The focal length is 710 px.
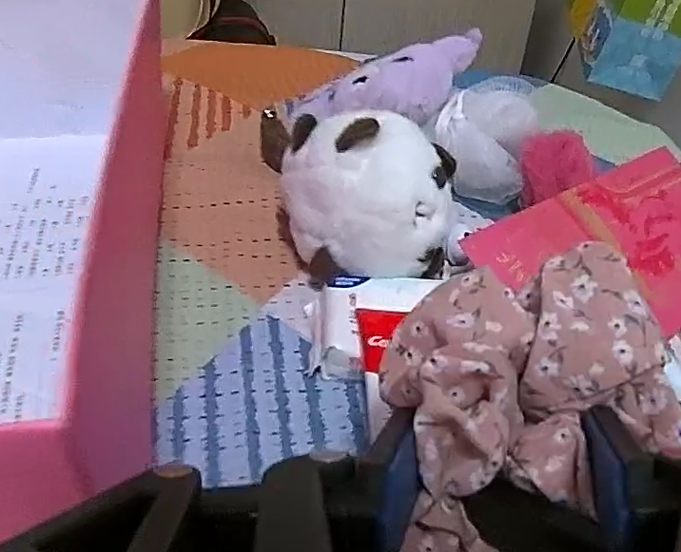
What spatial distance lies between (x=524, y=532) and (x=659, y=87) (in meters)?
0.781

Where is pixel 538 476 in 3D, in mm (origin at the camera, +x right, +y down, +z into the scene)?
(41, 43, 143)

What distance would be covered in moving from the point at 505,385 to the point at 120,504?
0.086m

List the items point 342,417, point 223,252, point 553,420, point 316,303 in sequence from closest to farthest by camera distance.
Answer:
1. point 553,420
2. point 342,417
3. point 316,303
4. point 223,252

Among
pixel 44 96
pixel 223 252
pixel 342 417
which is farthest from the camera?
pixel 44 96

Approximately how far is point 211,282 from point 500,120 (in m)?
0.169

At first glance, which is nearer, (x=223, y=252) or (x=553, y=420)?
(x=553, y=420)

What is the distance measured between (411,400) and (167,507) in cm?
7.2

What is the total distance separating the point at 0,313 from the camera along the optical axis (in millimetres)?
297

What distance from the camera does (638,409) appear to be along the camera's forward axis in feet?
0.480

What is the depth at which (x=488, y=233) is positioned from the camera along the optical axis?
30.6 cm

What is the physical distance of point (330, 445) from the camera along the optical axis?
26.5 centimetres

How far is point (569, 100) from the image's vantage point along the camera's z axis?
523mm

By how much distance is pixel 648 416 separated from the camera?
146mm

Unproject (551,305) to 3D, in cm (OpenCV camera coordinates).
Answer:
(4.8, 0.7, 15.7)

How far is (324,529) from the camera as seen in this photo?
0.282 feet

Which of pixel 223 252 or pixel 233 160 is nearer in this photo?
pixel 223 252

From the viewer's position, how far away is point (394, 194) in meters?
0.287

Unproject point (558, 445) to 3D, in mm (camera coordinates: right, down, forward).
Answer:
(46, 37, 144)

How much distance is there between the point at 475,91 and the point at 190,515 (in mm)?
323

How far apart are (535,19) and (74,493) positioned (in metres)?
1.265

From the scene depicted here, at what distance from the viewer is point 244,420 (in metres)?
0.271

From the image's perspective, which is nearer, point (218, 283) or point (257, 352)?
point (257, 352)
